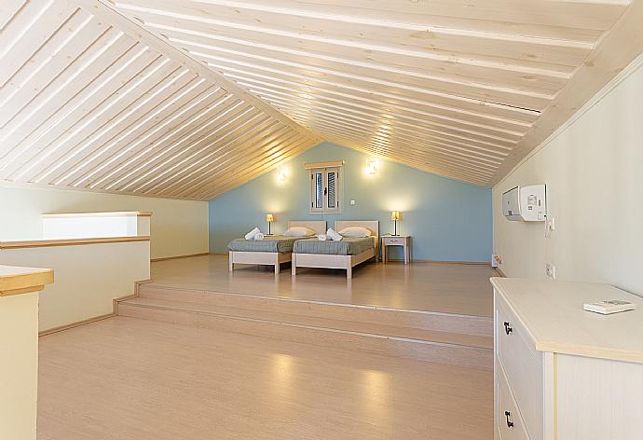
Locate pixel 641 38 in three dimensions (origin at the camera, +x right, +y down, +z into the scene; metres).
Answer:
(1.19, -0.68, 1.36)

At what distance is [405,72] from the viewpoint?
104 inches

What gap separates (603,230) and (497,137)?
5.80 ft

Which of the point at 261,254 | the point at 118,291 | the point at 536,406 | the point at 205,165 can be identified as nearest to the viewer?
the point at 536,406

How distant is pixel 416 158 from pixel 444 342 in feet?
12.8

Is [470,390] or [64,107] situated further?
[64,107]

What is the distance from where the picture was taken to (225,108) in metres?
5.68

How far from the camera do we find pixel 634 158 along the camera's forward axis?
158 centimetres

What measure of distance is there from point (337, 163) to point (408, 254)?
2577mm

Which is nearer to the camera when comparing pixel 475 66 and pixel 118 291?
pixel 475 66

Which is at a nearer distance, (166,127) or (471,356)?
(471,356)

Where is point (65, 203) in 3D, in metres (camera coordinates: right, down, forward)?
(-4.39, -0.28, 6.26)

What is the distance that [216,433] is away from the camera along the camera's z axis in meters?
2.06

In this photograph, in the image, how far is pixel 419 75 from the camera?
262 cm

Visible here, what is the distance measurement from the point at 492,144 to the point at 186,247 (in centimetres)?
738

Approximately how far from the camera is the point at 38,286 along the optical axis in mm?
959

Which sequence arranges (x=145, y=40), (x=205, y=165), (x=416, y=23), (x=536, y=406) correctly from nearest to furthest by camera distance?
(x=536, y=406) < (x=416, y=23) < (x=145, y=40) < (x=205, y=165)

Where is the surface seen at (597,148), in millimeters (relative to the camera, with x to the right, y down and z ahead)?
(1486, -383, 1962)

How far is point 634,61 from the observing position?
1.52 m

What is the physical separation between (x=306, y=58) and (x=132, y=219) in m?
3.62

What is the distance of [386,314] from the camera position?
3.66 m

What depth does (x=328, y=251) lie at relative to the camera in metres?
5.65

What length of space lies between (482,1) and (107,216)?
5464 mm
